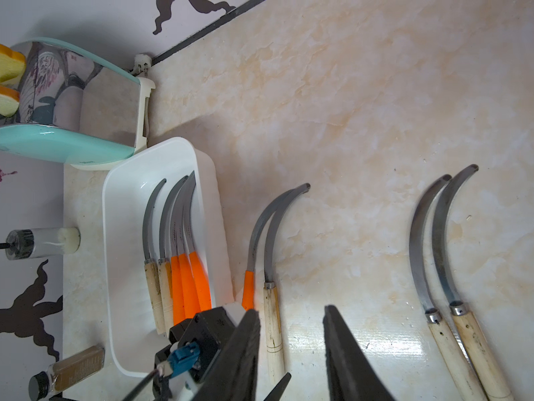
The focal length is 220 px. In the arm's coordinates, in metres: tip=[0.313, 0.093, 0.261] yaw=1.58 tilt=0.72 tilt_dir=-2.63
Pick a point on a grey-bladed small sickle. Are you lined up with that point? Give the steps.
Grey-bladed small sickle: pixel (416, 238)
Spot straight below the gripper: (360, 257)
Offset right in the image ≈ 0.073 m
Offset up in the image ≈ 0.027 m
Image right, in the arm's axes = (cos(yaw), sin(yaw)) = (cos(1.58), sin(1.58)) = (-0.009, 1.000)
Image up, in the arm's axes = (-sin(yaw), cos(yaw)) = (-1.000, -0.009)
Move = offset right * image right + offset up * image up = 0.073 * (-0.009, 1.000) + 0.027 * (-1.000, -0.009) = (-0.028, 0.073) m
Goal = tip + move = (0.313, 0.093) + (-0.028, 0.073) = (0.285, 0.166) m
Distance to move = sqrt((-0.028)^2 + 0.073^2) = 0.078 m
Lined up (within 0.02 m)? 0.078 >= 0.02, so no
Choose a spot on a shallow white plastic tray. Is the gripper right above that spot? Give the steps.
Shallow white plastic tray: pixel (169, 160)
Spot straight below the gripper: (360, 257)
Offset right in the image ≈ -0.350 m
Offset up in the image ≈ 0.157 m
Image right, in the arm's axes = (cos(yaw), sin(yaw)) = (cos(1.58), sin(1.58)) = (-0.009, 1.000)
Image up, in the arm's axes = (-sin(yaw), cos(yaw)) = (-1.000, -0.009)
Move = offset right * image right + offset up * image up = -0.350 * (-0.009, 1.000) + 0.157 * (-1.000, -0.009) = (-0.154, -0.351) m
Goal = tip + move = (0.313, 0.093) + (-0.154, -0.351) = (0.159, -0.258) m
Distance to move = sqrt((-0.154)^2 + (-0.351)^2) = 0.383 m
Lined up (within 0.02 m)? 0.383 >= 0.02, so no
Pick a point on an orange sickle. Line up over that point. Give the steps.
Orange sickle: pixel (176, 272)
Spot straight below the gripper: (360, 257)
Offset right in the image ≈ -0.345 m
Offset up in the image ≈ -0.043 m
Image right, in the arm's axes = (cos(yaw), sin(yaw)) = (cos(1.58), sin(1.58)) = (-0.009, 1.000)
Image up, in the arm's axes = (-sin(yaw), cos(yaw)) = (-1.000, -0.009)
Move = offset right * image right + offset up * image up = -0.345 * (-0.009, 1.000) + (-0.043) * (-1.000, -0.009) = (0.046, -0.345) m
Goal = tip + move = (0.313, 0.093) + (0.046, -0.345) = (0.359, -0.252) m
Distance to move = sqrt(0.046^2 + (-0.345)^2) = 0.348 m
Lined up already (within 0.02 m)? 0.348 >= 0.02, so no
